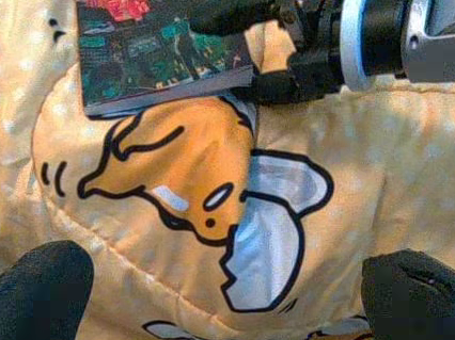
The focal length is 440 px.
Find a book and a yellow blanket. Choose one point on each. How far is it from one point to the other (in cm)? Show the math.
Book: at (142, 59), depth ≈ 36.2 cm
Yellow blanket: at (228, 219), depth ≈ 32.5 cm
Gap across the image ≈ 15.2 cm
Depth gap = 36.2 - 32.5 = 3.7 cm
Straight-line distance = sqrt(gap across the image^2 + depth gap^2) = sqrt(15.2^2 + 3.7^2) = 15.6 cm
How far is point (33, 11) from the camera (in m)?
0.38
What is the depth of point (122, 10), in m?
0.39
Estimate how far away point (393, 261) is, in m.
0.09
